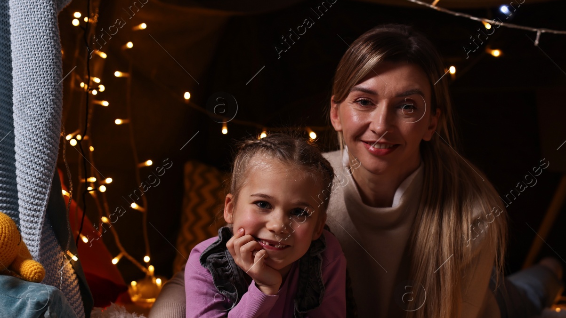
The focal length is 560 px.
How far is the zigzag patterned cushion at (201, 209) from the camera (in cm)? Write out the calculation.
Endpoints: (190, 160), (178, 271)
Actual size ≈ 34.2 cm
Size in the image = √((190 - 178)² + (271 - 160)²) = 112 px
Distance from the camera = focal length × actual size / size in the image = 560 × 34.2 / 112 = 171.0 cm
